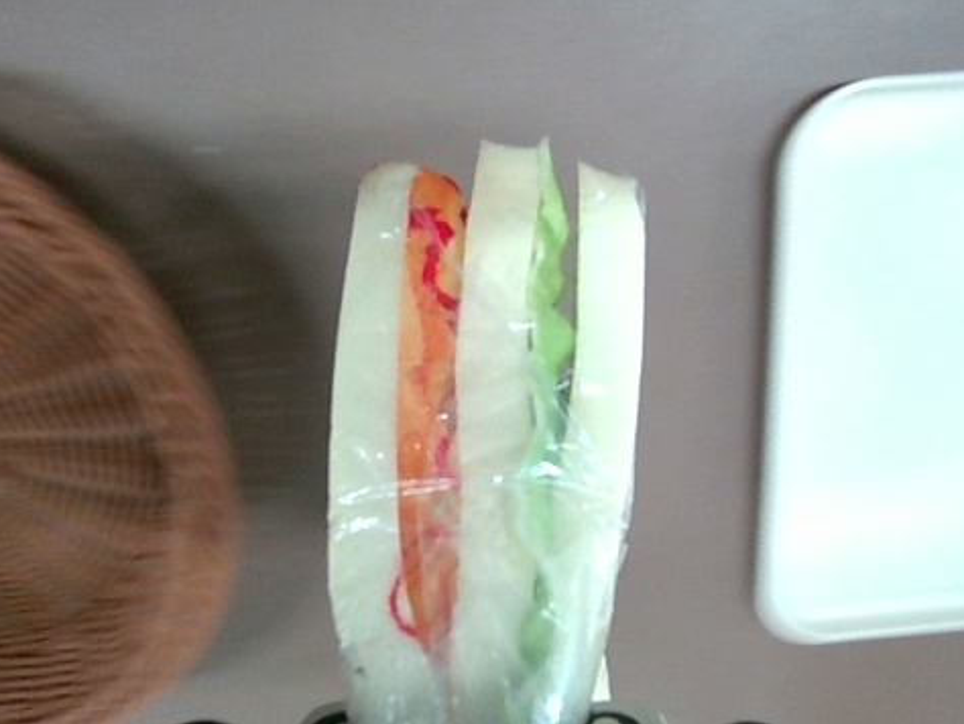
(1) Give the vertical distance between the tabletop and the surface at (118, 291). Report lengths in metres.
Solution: 0.058m
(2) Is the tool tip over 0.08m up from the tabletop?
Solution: yes
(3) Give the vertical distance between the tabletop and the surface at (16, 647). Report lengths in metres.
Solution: 0.019m
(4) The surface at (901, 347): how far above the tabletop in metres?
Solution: 0.000m
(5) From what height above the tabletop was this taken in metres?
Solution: 0.320m
